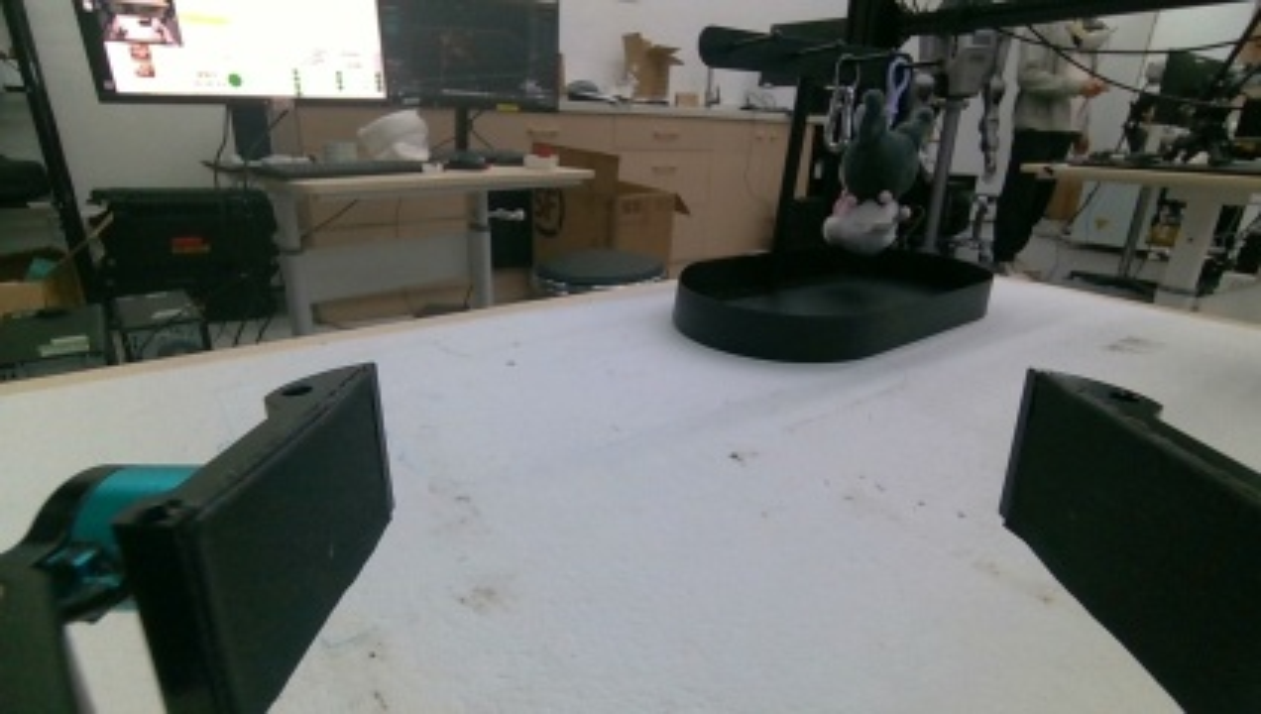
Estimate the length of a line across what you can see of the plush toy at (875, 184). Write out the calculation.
Actual size: about 10.4 cm
Opposite edges: (856, 252), (891, 129)
Size in pixels = sqrt((891 - 856)^2 + (252 - 129)^2) = 128 px
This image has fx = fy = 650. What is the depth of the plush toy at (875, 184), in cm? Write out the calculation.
Distance from the camera = focal length * actual size / size in pixels = 650 * 10.4 / 128 = 52.8 cm
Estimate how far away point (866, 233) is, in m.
0.558
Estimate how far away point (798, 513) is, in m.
0.238
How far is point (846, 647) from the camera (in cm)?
17.7
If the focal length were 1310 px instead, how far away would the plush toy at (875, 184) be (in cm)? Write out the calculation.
Distance from the camera = focal length * actual size / size in pixels = 1310 * 10.4 / 128 = 106.4 cm
